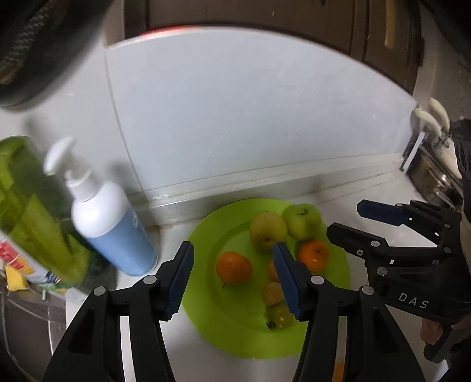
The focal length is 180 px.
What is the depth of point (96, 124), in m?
0.137
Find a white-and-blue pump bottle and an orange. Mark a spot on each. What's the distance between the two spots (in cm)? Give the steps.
White-and-blue pump bottle: pixel (103, 215), depth ≈ 11.9 cm
Orange: pixel (232, 267), depth ≈ 18.2 cm
Difference across the image ≈ 12.0 cm
Depth difference = 18.2 - 11.9 = 6.3 cm
Distance = √(difference across the image² + depth difference²) = √(12.0² + 6.3²) = 13.6 cm
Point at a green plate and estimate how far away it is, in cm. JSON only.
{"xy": [228, 316], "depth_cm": 17.1}
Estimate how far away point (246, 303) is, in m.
0.185
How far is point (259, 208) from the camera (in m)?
0.268
